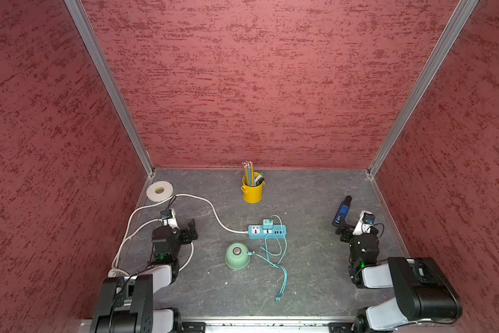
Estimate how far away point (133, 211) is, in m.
1.070
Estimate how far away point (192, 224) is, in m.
0.837
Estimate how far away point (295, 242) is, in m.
0.978
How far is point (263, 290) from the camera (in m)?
0.852
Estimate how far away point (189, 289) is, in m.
0.850
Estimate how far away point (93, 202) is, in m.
0.826
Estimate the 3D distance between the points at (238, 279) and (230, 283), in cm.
3.2
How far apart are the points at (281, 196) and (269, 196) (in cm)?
5.9
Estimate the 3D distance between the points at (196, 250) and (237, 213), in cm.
23.5
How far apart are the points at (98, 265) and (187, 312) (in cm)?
37.7
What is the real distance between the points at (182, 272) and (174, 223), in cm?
21.5
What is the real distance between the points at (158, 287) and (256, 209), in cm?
57.3
